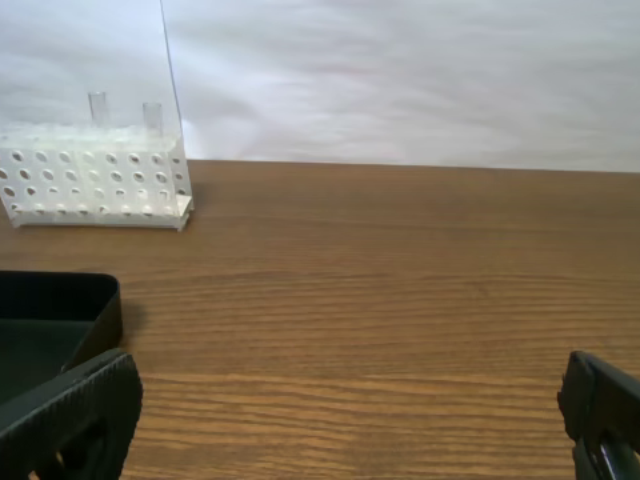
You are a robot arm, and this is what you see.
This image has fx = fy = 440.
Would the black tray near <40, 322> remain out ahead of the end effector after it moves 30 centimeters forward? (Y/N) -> N
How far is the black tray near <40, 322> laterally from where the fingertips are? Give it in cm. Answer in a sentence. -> Laterally, the black tray near <40, 322> lies away from the gripper tips by 25.0 centimeters to the left.
